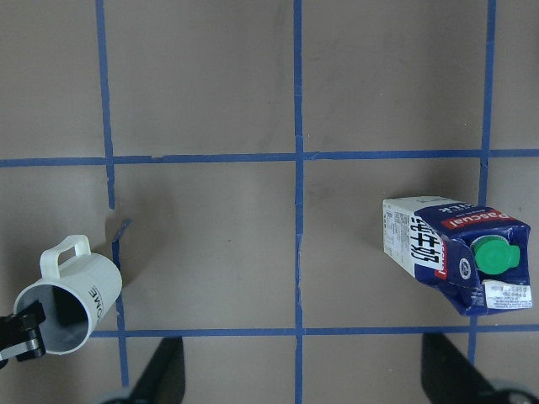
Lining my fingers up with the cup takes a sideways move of 22.1cm to the left.
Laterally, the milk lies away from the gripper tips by 15.0cm to the right.
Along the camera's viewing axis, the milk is 34.6cm out.
